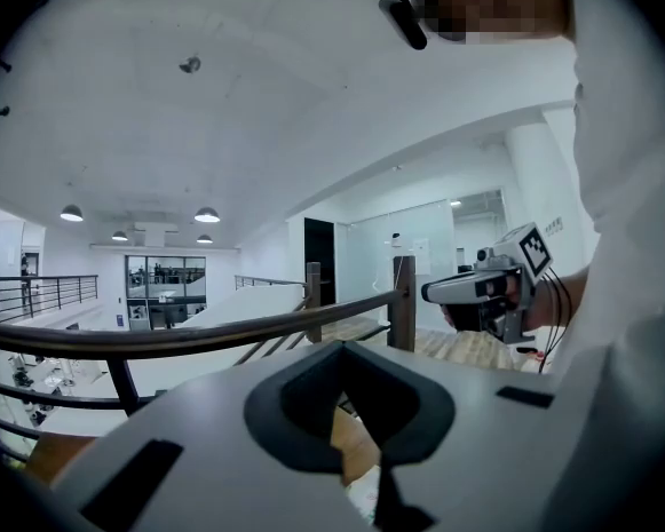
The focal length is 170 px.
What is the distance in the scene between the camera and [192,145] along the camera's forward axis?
236.8cm

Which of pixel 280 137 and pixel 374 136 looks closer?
pixel 374 136

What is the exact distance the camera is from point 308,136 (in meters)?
2.293

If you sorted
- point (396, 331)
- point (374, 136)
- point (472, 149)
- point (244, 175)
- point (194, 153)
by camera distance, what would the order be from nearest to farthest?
point (396, 331), point (374, 136), point (472, 149), point (194, 153), point (244, 175)

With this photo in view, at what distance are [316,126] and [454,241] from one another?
297.4 centimetres

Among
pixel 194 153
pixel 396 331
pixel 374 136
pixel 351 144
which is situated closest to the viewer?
pixel 396 331

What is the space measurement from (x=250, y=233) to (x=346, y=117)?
3809 millimetres

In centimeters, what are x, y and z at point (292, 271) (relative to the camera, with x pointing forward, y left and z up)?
(341.4, 80.1, -11.8)

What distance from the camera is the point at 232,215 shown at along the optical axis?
5.040m

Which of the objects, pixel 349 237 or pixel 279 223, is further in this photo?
pixel 349 237

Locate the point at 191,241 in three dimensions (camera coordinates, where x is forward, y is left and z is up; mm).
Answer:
(5556, 5404, 863)

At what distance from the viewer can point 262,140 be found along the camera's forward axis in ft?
8.747

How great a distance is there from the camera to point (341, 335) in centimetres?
312.4

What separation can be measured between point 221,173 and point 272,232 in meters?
1.958

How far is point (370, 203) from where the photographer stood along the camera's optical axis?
3.936 m

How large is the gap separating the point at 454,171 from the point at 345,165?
229.1cm

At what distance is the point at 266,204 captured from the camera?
11.181 feet

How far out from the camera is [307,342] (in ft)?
8.143

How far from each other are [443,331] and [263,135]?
4.883m

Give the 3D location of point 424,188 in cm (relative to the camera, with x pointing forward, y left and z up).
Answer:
(295.5, -179.5, 151.6)

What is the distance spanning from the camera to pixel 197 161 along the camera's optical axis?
283.9cm

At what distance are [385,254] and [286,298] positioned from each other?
237.2 cm

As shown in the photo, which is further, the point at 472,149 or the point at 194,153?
the point at 194,153
